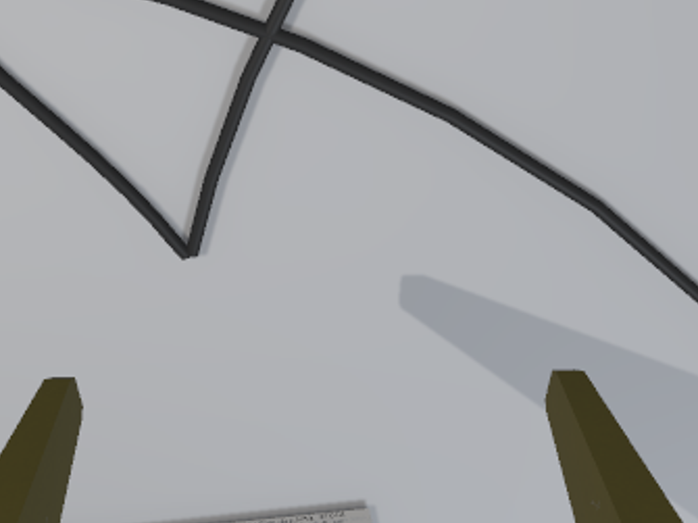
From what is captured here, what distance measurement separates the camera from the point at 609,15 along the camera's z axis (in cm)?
18.1

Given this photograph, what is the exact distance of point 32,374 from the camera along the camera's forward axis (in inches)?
9.51

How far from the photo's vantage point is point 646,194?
0.213m

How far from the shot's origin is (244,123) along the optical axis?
0.192 m

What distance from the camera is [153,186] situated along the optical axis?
0.201 meters
